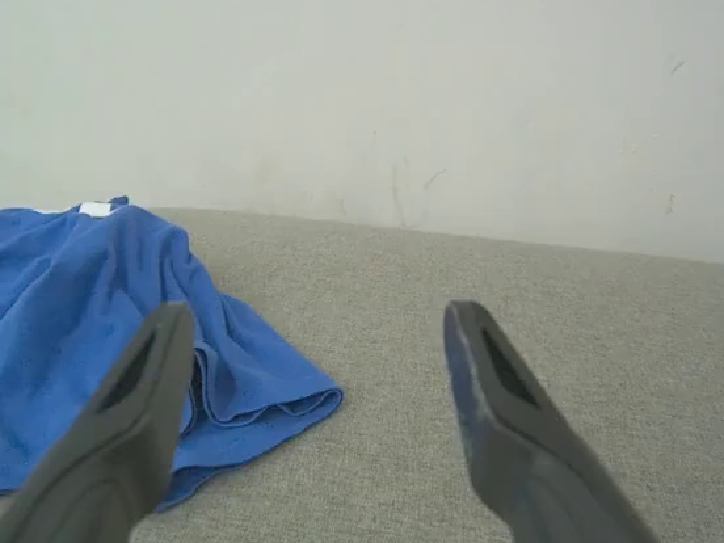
Q: distance camera pixel (653,497)
Answer in cm.
A: Estimated at 28.6 centimetres.
Q: distance camera pixel (463,158)
Answer in cm.
A: Estimated at 63.7 centimetres.
Q: distance camera pixel (294,301)
Answer in cm.
A: Estimated at 41.6 centimetres.
Q: distance camera pixel (274,251)
Answer in cm.
A: Estimated at 48.1 centimetres.
Q: distance camera pixel (647,182)
Answer in cm.
A: Estimated at 61.8 centimetres.
Q: distance camera pixel (547,479)
Answer in cm.
A: Estimated at 7.2 centimetres.
Q: Would you say pixel (429,369) sits under 20 centimetres away from the camera? Reply YES or NO.
A: NO
Q: distance pixel (294,301) and pixel (653,497)
Answer in cm.
A: About 22.5 centimetres apart.
